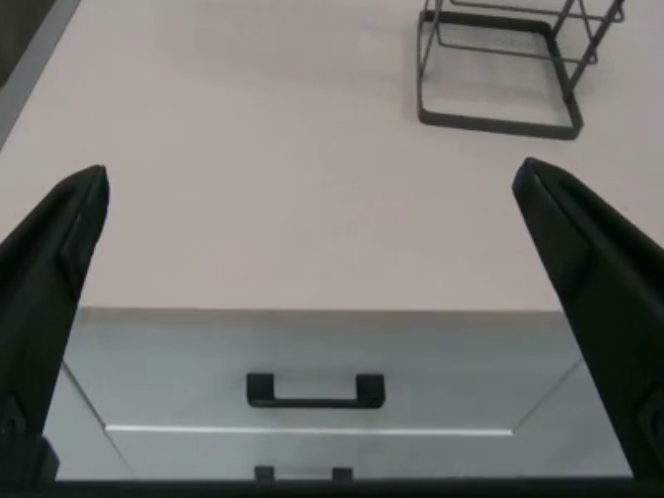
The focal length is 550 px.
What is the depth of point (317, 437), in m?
0.510
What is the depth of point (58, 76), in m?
0.444
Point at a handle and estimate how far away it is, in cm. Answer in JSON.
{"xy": [262, 398], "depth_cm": 40.4}
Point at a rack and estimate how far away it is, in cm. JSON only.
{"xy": [533, 22], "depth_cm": 49.1}
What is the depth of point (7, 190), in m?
0.361
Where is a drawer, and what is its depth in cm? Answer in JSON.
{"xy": [470, 378], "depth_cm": 40.8}
